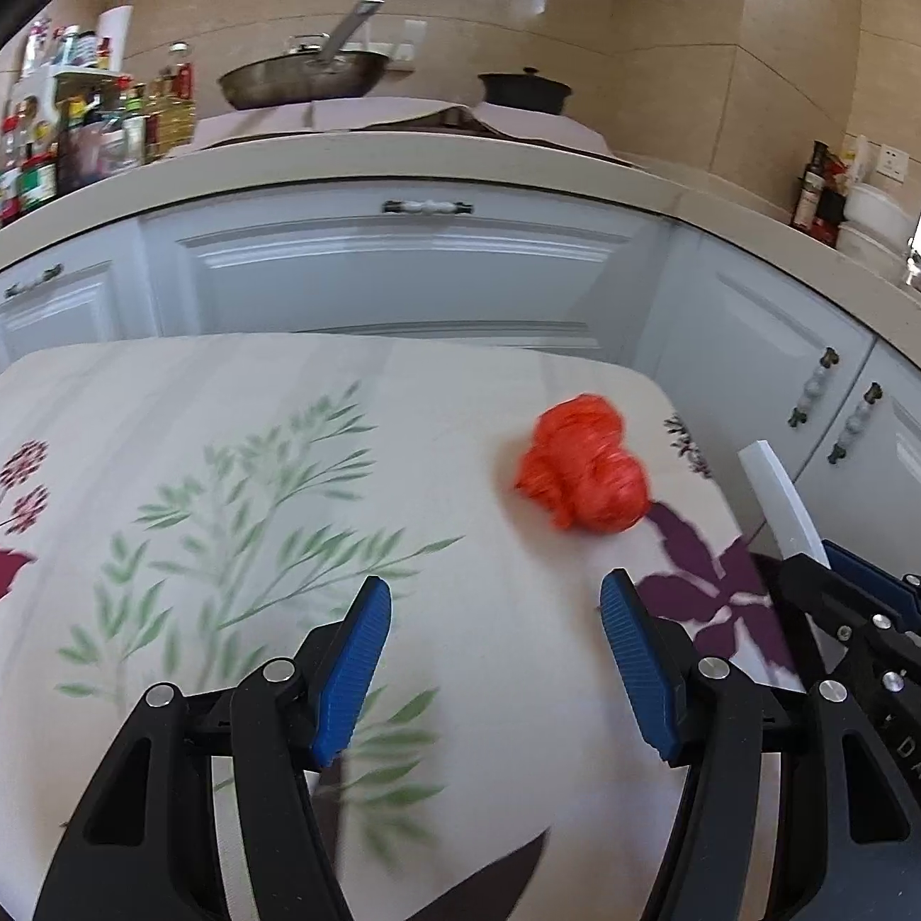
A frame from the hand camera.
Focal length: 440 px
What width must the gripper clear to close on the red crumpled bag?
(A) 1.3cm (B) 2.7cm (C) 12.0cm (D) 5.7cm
D
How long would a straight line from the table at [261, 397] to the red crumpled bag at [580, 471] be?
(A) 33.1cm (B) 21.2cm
B
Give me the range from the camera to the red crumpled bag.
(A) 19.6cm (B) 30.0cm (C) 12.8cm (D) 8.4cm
A
